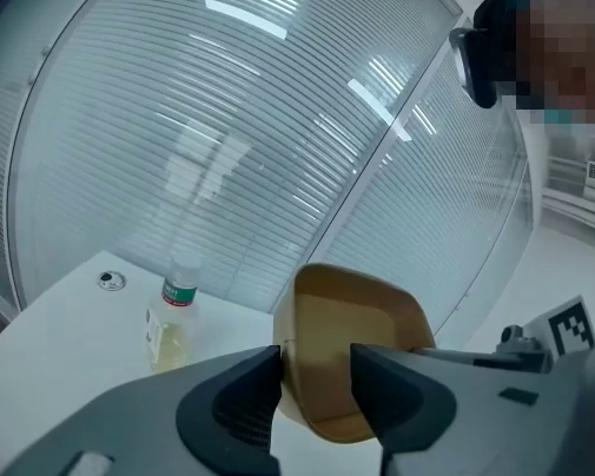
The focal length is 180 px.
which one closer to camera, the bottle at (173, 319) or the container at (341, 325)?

The container.

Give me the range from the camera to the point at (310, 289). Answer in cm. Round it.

13 centimetres.

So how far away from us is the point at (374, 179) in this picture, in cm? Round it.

49 centimetres.

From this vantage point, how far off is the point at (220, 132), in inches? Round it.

15 inches.

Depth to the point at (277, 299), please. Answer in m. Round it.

0.53 metres.

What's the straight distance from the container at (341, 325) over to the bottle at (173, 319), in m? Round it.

0.19 metres.

